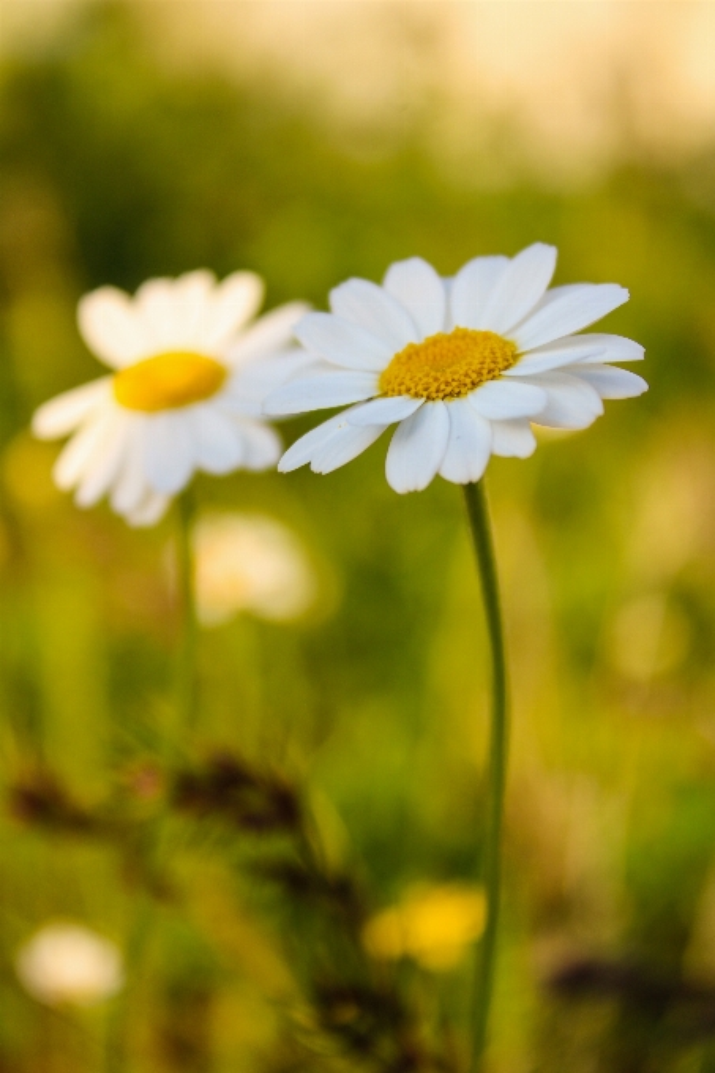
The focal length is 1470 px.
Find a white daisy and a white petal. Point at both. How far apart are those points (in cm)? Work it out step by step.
White daisy: at (455, 366), depth: about 16.3 cm
White petal: at (576, 352), depth: about 15.4 cm
Difference in the image plane: about 1.2 cm
Depth difference = 16.3 - 15.4 = 0.9 cm
Total distance = sqrt(difference in the image plane^2 + depth difference^2) = sqrt(1.2^2 + 0.9^2) = 1.5 cm
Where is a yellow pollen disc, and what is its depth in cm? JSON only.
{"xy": [449, 365], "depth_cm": 16.3}
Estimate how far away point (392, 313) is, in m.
0.18
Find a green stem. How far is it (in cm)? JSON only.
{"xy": [497, 767], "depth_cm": 16.1}
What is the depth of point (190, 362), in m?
0.20
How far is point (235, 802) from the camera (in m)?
0.19
